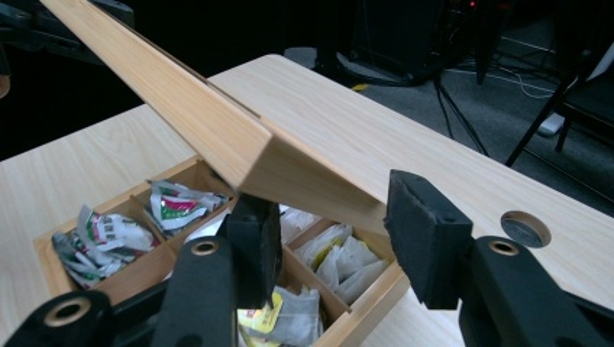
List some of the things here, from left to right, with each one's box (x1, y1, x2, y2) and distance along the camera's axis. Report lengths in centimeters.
1. wooden compartment box: [35, 156, 410, 346]; 20.8 cm
2. tea bag packet: [148, 179, 229, 237]; 29.1 cm
3. yellow tea packet: [237, 292, 282, 334]; 22.5 cm
4. tea bag packet: [239, 286, 323, 347]; 22.6 cm
5. tea bag packet: [279, 205, 321, 244]; 28.6 cm
6. tea bag packet: [295, 224, 352, 272]; 26.1 cm
7. tea bag packet: [316, 246, 340, 291]; 23.6 cm
8. tea bag packet: [335, 260, 388, 305]; 23.9 cm
9. black chair: [505, 40, 614, 168]; 91.6 cm

